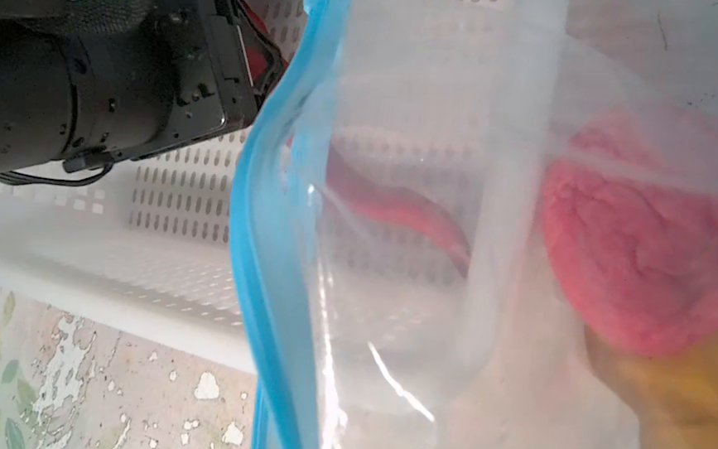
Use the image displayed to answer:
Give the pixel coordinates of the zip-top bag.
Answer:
(486, 417)

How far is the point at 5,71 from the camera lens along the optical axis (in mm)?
172

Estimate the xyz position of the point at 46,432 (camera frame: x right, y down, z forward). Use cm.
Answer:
(-25.8, 16.1, 43.0)

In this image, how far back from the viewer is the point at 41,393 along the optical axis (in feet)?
1.441

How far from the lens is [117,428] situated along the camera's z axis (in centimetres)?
39.7

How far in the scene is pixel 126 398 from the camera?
397mm

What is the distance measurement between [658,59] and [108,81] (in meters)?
0.247

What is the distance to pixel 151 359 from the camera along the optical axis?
0.391m

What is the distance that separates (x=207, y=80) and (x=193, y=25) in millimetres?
22

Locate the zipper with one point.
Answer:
[275,280]

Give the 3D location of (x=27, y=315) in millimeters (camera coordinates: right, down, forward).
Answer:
(-291, 75, 460)

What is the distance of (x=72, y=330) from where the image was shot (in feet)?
1.418

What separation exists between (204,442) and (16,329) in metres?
0.229

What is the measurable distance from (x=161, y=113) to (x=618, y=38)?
220 millimetres

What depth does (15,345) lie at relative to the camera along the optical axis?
46.3 cm

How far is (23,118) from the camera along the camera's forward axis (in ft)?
0.590
